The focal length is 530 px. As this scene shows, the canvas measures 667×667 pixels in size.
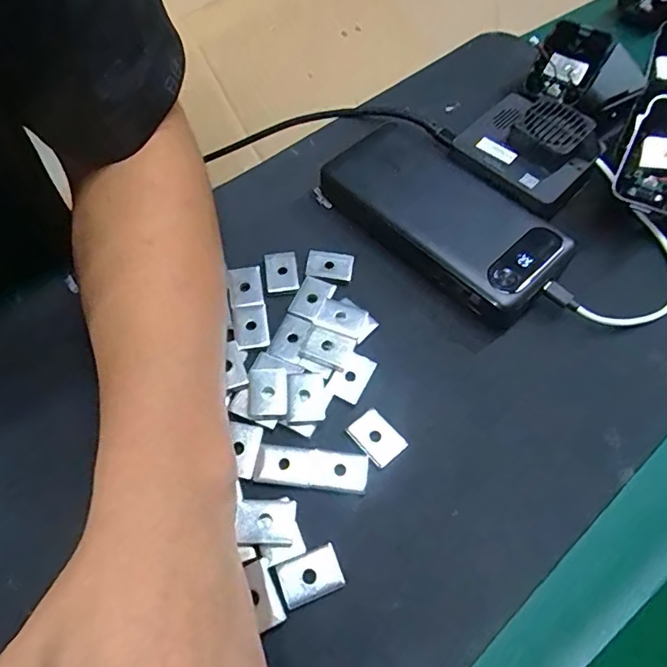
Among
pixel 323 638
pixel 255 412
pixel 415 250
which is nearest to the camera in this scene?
pixel 323 638

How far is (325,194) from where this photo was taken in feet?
1.17

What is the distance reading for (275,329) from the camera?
0.31 m

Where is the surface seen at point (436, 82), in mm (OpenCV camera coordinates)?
(99, -241, 507)

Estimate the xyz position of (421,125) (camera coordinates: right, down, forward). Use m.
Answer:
(0.064, -0.150, 0.382)

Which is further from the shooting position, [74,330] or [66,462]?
[74,330]

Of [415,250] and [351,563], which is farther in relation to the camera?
[415,250]

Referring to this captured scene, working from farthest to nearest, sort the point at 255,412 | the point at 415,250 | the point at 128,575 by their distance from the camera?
1. the point at 415,250
2. the point at 255,412
3. the point at 128,575

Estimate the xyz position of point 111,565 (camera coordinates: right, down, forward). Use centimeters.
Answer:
(-8.0, 8.3, 18.9)

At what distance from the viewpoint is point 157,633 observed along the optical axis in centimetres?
18.0

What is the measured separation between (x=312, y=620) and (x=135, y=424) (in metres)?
0.12

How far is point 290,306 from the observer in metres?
0.31

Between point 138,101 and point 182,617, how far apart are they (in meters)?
0.23

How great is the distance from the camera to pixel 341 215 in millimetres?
354

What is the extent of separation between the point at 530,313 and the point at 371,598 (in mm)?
182

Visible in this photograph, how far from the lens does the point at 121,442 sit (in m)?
0.21

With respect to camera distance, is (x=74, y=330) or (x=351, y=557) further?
(x=74, y=330)

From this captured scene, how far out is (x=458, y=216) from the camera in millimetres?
322

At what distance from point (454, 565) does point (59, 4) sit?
0.29 meters

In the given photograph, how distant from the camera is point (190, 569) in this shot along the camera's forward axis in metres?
0.20

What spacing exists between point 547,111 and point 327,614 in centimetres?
31.6

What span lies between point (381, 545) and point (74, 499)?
15.7cm

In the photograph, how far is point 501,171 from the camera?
1.100ft
